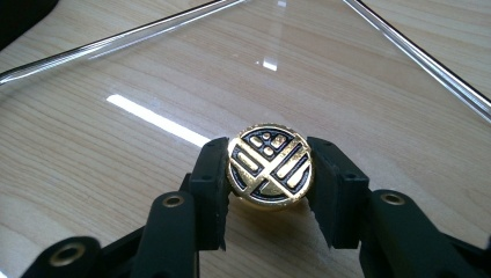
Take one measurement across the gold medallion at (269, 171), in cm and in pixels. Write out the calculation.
True size ≈ 2.9 cm
Edges: (269, 124), (269, 209)
Size in pixels = 209 - 124 = 85 px
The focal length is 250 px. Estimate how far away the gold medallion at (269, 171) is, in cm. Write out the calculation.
Depth = focal length · true size / size in pixels = 250 · 2.9 / 85 = 8.5 cm
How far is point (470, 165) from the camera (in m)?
0.125
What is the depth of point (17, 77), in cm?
15.2
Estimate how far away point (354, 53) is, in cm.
15.8
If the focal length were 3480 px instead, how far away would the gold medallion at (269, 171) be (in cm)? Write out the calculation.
Depth = focal length · true size / size in pixels = 3480 · 2.9 / 85 = 118.7 cm
